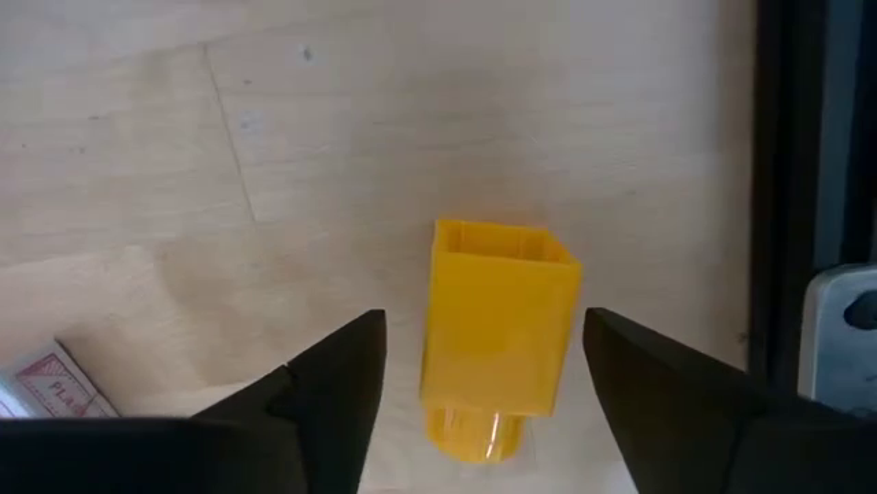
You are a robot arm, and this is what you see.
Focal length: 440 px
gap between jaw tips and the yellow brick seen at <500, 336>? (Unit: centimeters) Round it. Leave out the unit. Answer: 2
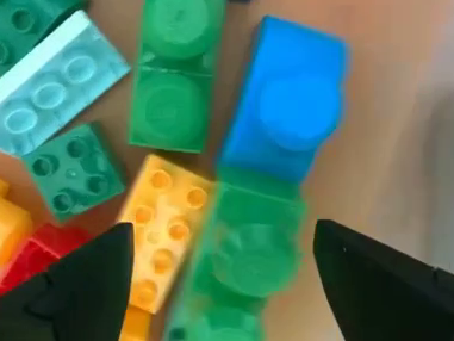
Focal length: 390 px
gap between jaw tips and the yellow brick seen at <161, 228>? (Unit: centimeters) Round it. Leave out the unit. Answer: 5
